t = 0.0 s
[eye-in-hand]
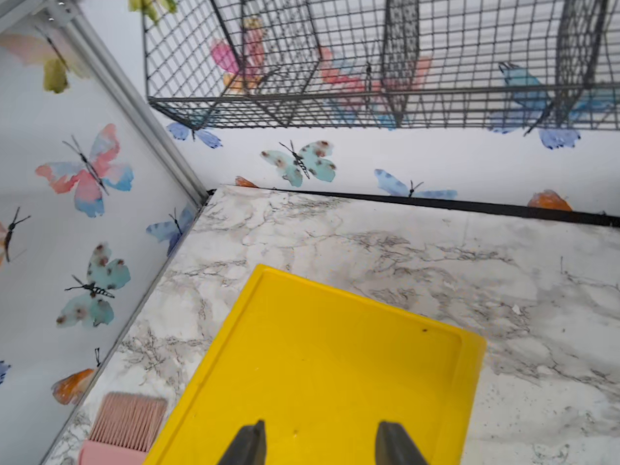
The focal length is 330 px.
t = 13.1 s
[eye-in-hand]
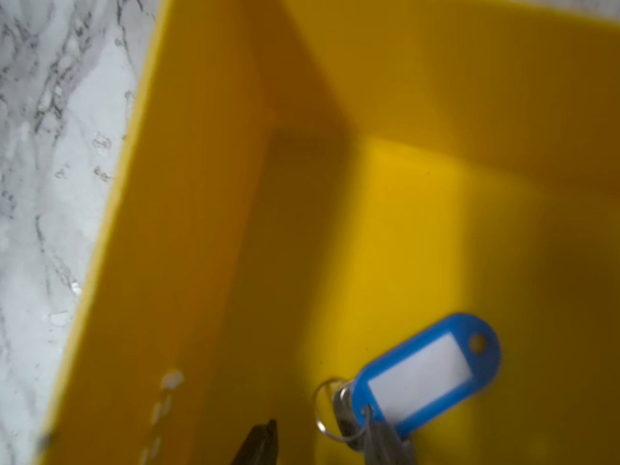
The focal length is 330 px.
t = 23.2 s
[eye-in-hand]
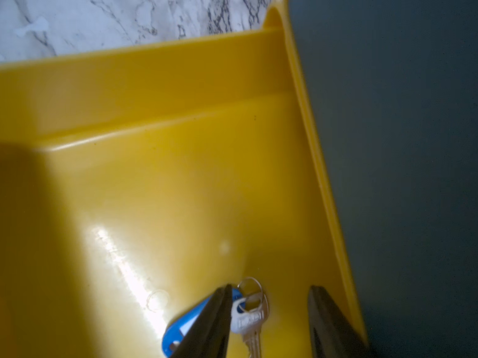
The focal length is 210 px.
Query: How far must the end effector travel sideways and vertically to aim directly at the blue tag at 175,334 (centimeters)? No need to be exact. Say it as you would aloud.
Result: Left by five centimetres; down by three centimetres
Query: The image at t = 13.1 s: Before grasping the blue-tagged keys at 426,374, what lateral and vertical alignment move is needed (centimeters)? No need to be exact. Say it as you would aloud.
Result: Right by three centimetres; up by one centimetre
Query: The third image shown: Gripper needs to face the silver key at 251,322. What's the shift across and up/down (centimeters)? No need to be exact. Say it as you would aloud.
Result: Left by one centimetre; down by four centimetres
